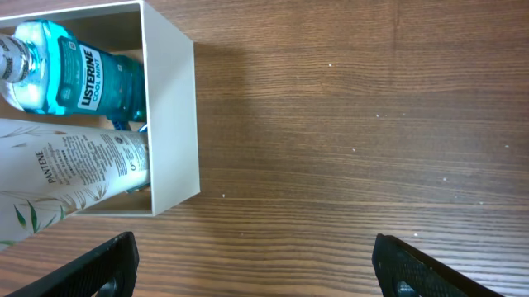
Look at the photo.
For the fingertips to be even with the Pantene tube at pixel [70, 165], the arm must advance 0.08 m.
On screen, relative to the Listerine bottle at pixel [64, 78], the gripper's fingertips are lower.
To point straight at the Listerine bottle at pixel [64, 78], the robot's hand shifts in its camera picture up.
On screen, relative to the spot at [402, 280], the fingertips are higher.
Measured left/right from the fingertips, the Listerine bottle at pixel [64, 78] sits 0.16 m to the left.
